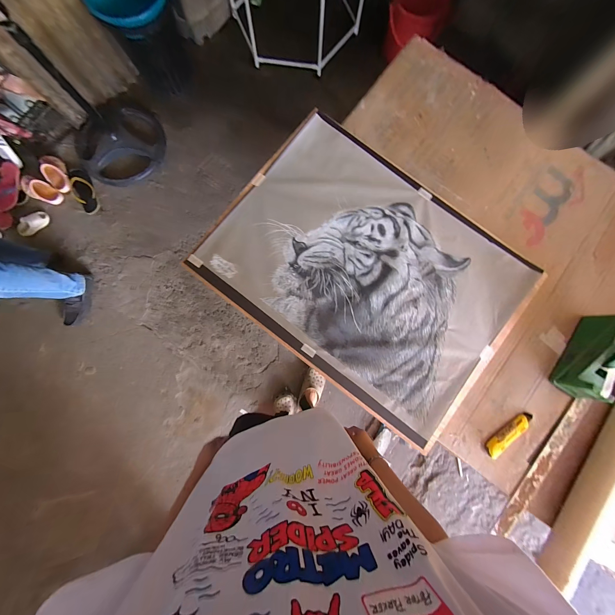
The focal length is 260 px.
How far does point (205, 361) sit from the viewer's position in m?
1.382

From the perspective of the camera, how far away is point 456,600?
0.207m

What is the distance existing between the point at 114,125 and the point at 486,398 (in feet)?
6.900

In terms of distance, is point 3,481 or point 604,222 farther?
point 3,481

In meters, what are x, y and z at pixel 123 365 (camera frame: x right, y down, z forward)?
(-0.959, 0.301, 1.379)

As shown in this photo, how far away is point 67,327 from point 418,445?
1.730 metres

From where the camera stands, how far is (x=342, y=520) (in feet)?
1.033

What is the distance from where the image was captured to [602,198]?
73.4cm

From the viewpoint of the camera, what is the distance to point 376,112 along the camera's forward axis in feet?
2.429

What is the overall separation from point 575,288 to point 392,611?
0.878 meters

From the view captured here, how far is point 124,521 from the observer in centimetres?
136.8

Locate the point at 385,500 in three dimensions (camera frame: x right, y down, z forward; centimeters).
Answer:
(9.3, 23.2, 31.7)

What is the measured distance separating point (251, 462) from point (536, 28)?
251.8cm

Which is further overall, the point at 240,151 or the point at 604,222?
the point at 240,151

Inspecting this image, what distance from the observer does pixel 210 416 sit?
1.362 metres

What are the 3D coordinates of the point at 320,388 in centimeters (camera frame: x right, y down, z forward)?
(6.9, 42.3, 137.2)

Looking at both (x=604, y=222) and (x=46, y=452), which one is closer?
(x=604, y=222)

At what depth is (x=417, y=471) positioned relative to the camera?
139.1 cm

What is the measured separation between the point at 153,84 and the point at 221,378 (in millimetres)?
1663

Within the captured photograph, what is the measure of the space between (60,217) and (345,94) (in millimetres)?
1778

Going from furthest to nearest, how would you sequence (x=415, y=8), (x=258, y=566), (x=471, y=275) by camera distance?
(x=415, y=8), (x=471, y=275), (x=258, y=566)

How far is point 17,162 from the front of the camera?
144.9 centimetres

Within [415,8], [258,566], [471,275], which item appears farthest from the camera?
[415,8]
